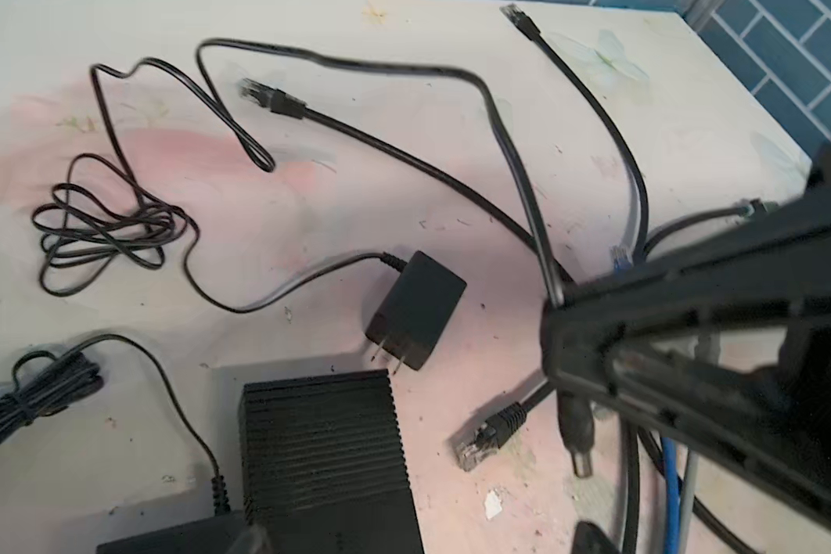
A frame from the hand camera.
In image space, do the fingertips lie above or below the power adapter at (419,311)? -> below
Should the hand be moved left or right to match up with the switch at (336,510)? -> left
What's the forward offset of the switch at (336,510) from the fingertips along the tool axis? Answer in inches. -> 3.3in
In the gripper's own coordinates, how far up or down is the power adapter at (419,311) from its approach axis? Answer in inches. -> 2.6in down
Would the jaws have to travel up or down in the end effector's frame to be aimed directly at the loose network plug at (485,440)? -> down
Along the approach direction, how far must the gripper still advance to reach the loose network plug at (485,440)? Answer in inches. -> 5.2in
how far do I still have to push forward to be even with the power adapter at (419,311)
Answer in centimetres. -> 17.2cm
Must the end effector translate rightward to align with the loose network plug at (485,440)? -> yes
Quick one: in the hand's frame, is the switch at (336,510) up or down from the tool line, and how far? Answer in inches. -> 3.8in down
